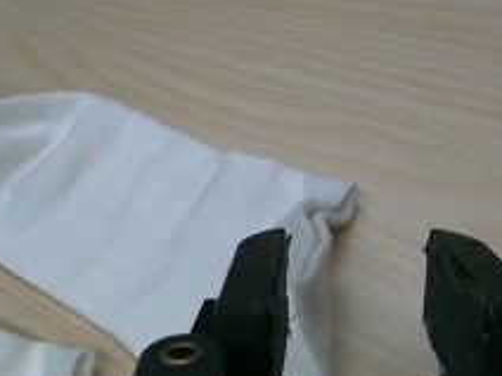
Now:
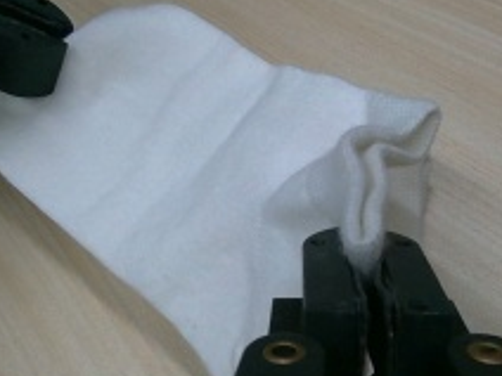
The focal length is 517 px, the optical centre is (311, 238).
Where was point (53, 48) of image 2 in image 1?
moved
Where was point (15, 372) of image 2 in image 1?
out of view
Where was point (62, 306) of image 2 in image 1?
out of view
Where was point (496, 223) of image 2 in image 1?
out of view
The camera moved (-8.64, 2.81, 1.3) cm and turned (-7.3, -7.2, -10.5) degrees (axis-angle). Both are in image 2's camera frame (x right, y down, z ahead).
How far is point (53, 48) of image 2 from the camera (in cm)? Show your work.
Same point in image 1: it moved, so can't triangulate
Depth ≈ 15.8 cm
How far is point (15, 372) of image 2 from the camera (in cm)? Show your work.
Same point in image 1: out of view, so can't triangulate
Depth ≈ 15.9 cm
